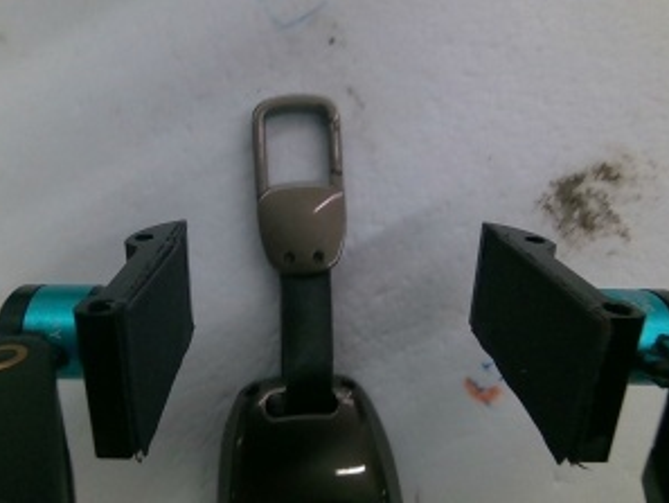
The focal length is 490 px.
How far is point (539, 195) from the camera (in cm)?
12.4
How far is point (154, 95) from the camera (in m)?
0.13
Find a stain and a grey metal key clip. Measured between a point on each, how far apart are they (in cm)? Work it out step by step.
Stain: pixel (582, 197), depth ≈ 12.4 cm
Grey metal key clip: pixel (300, 208), depth ≈ 11.6 cm
Offset across the image ≈ 7.2 cm
Depth offset = 12.4 - 11.6 = 0.8 cm
Total distance = √(offset across the image² + depth offset²) = √(7.2² + 0.8²) = 7.2 cm
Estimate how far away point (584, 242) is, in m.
0.12
